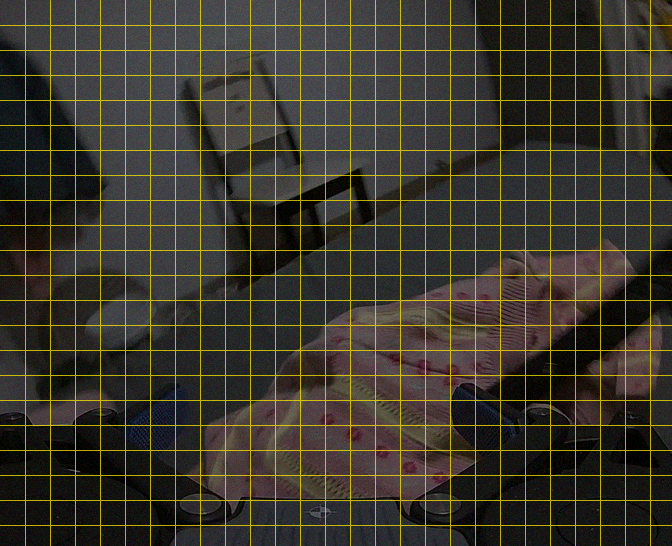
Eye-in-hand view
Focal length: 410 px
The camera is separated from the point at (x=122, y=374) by 45.0cm.
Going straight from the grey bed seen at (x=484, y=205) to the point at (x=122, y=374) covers 58.5cm.
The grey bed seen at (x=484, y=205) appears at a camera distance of 65.3cm.
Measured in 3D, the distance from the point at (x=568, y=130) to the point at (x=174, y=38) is 222.2cm.
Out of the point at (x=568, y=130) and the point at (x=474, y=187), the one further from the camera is the point at (x=568, y=130).
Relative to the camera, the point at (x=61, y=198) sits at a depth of 100.1cm.
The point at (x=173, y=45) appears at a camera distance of 141.3cm.
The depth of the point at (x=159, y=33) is 136.5cm.
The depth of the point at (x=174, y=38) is 140.5cm.
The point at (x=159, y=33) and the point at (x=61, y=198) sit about 82.5cm from each other.
